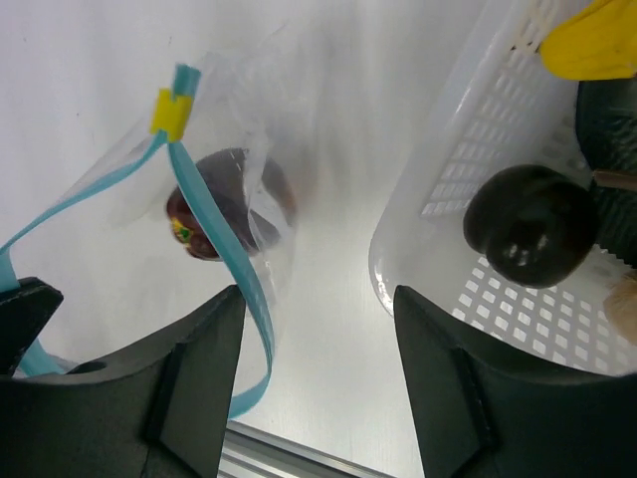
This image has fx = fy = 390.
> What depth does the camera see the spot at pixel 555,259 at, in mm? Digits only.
192
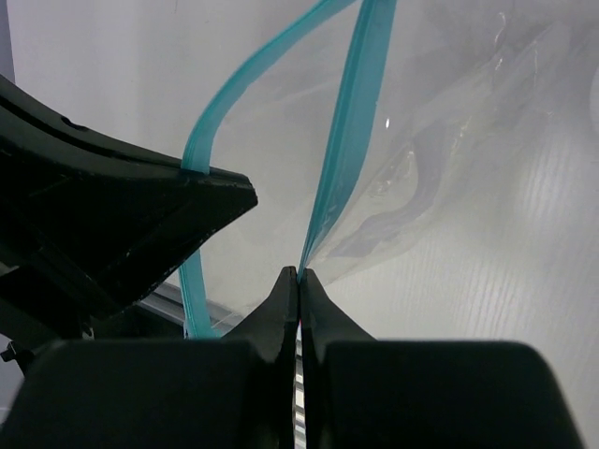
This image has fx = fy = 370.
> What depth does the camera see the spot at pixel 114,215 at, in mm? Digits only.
136
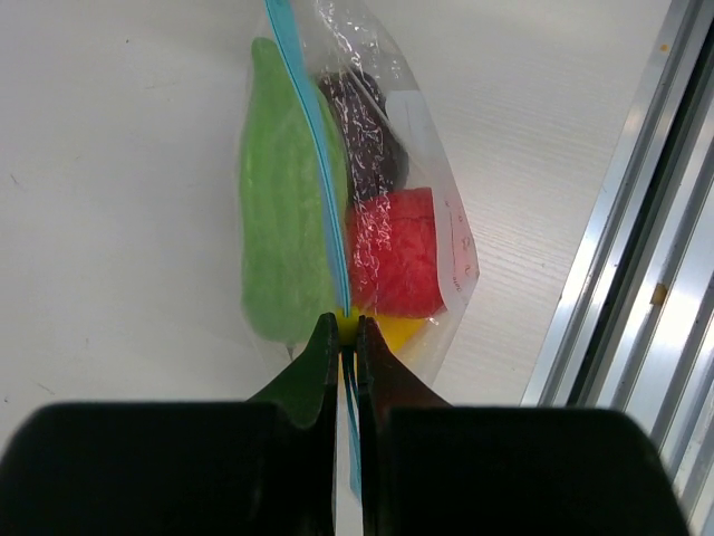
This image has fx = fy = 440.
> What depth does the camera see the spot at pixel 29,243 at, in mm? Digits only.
314
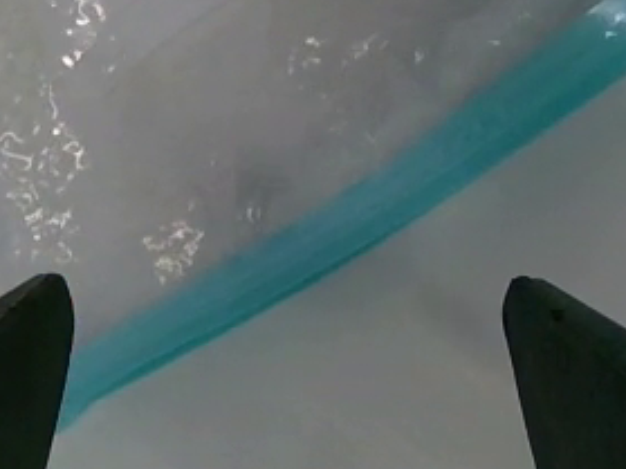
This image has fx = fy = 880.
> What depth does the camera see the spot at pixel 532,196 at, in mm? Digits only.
183
